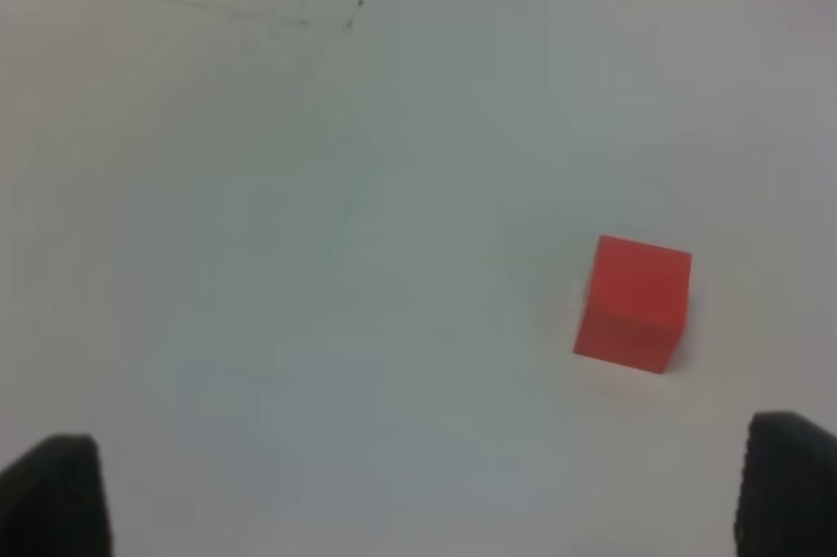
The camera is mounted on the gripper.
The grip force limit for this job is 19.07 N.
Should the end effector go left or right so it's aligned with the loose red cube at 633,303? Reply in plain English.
To reach the loose red cube at 633,303, the hand has to go right.

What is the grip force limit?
The grip force limit is 19.07 N.

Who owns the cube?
Can't tell from the photo.

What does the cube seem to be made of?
Probably plastic or painted wood.

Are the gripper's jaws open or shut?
Open

